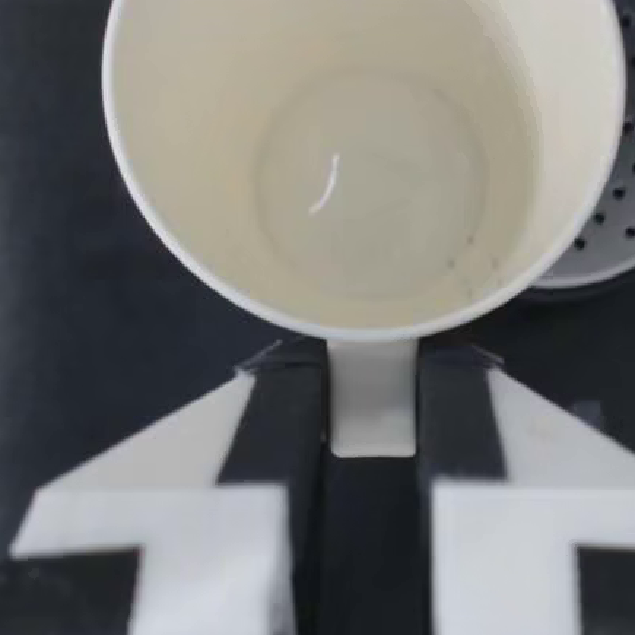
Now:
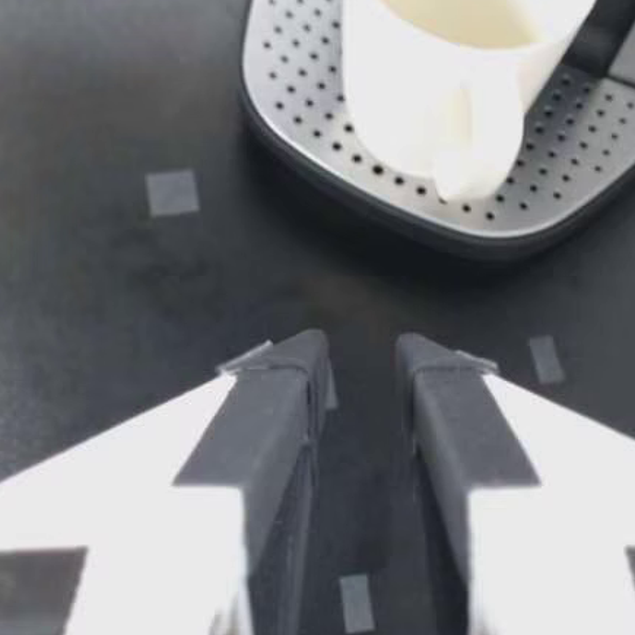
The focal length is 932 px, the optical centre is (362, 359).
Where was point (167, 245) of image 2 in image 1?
[132, 228]
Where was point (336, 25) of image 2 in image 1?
out of view
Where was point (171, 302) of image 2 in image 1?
[129, 304]
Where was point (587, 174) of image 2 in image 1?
out of view
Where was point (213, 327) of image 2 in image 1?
[175, 342]
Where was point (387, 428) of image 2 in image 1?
[367, 496]
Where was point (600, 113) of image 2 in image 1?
out of view
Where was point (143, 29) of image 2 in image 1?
out of view
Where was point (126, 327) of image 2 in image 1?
[73, 331]
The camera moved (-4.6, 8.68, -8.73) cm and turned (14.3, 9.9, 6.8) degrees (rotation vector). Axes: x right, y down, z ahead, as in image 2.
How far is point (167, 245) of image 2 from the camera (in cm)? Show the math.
Match in image 1: (132, 228)
Lens distortion: small
Without the rotation = (132, 228) rotated by (-14.3, -9.9, -6.8) degrees = (-50, 501)
Parallax in y = 501 - 245 = 256 px
Pixels from centre = 501 - 359 = 142 px
Depth = (focal length · move down - pixels from centre · move ahead) / parallax = (932 · 8.68 - 142 · (-8.73)) / 256 = (8089.76 - (-1239.66)) / 256 = 9329.42 / 256 = 36.4 cm
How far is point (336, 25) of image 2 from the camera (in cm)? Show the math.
Match in image 1: out of view, so can't triangulate
Depth ≈ 37.3 cm
